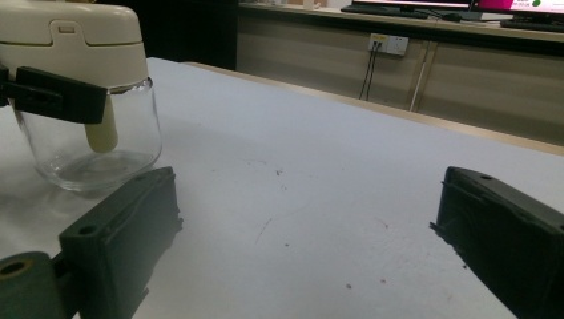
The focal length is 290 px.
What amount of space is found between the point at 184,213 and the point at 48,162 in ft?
0.294

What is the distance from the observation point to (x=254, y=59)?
1.725 meters

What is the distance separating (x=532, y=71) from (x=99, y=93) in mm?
1528

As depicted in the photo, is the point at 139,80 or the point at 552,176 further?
the point at 552,176

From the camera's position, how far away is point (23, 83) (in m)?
0.149

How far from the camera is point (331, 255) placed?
0.617ft

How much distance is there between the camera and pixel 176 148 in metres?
0.296

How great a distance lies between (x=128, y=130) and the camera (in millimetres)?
193

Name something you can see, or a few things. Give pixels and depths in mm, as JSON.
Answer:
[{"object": "jar", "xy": [85, 141], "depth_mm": 177}, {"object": "wall socket", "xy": [389, 44], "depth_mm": 1333}]

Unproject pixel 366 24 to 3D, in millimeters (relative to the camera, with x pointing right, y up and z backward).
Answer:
(404, 640, -1354)

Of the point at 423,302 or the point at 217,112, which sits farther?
the point at 217,112

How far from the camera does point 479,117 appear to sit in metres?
1.306

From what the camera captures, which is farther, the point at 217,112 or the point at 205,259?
the point at 217,112

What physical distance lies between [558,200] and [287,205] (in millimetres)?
248

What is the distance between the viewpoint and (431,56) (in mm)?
1291

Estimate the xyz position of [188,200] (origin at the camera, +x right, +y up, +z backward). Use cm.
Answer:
(-7.3, -3.1, -22.7)

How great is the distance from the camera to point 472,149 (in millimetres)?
338

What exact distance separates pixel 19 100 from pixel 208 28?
4.160 feet
